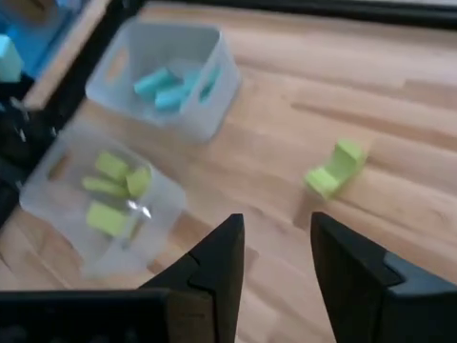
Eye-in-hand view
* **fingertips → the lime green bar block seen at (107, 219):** 36 cm.
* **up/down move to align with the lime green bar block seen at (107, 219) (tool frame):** Down 15 cm.
